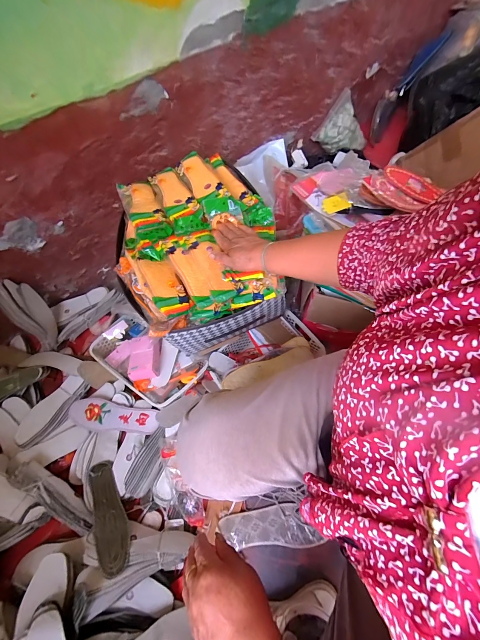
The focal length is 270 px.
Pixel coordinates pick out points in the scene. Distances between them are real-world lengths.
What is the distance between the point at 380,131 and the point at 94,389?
5.506ft

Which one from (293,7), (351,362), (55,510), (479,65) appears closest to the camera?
(351,362)

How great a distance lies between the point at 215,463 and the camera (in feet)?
0.924

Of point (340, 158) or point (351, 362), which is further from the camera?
point (340, 158)

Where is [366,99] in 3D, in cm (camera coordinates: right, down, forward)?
(59.2, -102.9, 125.9)

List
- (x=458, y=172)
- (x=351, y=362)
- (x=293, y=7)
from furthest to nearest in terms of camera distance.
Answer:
(x=293, y=7), (x=458, y=172), (x=351, y=362)

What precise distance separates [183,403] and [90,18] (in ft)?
2.760

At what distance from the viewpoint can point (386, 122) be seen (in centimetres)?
133.9

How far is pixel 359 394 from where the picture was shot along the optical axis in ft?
0.749

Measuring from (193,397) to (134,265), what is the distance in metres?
0.374

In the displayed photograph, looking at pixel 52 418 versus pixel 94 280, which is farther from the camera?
pixel 94 280

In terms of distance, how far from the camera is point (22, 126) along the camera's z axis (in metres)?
0.579

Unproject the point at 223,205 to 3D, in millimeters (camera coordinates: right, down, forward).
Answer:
(-36, -255, 603)

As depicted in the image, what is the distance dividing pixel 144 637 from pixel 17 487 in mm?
408

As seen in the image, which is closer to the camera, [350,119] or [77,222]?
[77,222]

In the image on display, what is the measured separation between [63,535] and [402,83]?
6.732ft

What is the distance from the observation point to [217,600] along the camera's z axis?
255mm

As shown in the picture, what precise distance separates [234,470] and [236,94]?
1018 millimetres

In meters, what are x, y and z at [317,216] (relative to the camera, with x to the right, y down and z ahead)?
(0.189, -0.253, 0.659)

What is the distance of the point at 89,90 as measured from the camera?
60.4cm

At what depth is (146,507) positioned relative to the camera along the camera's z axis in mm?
655

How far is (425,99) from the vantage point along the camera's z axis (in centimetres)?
107.2

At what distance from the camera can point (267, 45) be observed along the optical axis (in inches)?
31.80
